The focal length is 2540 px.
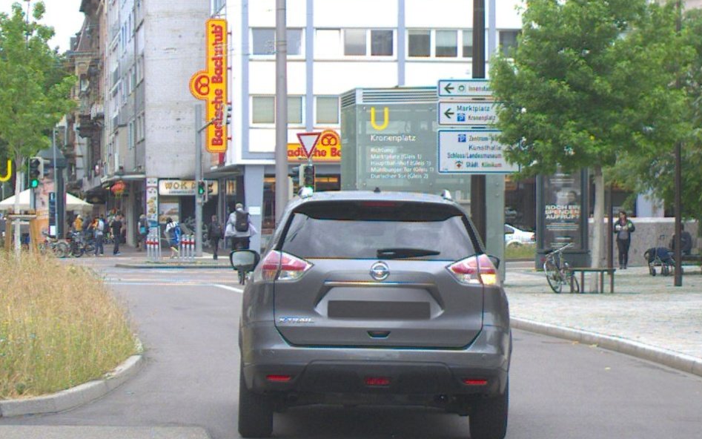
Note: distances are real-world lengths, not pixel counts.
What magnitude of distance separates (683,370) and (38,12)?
33123 millimetres

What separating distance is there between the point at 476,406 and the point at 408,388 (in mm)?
752

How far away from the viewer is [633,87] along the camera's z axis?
1948 inches

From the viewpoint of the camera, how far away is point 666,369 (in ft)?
85.1

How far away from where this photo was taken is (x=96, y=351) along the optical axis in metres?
22.0

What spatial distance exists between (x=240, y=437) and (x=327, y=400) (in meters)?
1.28

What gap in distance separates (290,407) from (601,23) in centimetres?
3405

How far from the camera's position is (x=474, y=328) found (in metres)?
16.0

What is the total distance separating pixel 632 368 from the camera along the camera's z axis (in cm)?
2595

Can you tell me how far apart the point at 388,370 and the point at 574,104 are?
114 feet

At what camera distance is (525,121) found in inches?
1995

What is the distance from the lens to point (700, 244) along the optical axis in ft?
204

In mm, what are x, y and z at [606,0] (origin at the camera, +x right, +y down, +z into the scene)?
(5037, -4305, 50379)

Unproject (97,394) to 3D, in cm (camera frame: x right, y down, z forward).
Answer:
(-199, 137, 1991)

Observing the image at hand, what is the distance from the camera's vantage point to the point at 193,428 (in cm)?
1862

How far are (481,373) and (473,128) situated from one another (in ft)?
126

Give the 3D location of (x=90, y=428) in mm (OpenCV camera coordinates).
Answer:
(-1863, 1481, 18065)

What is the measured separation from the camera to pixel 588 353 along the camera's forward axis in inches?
1128
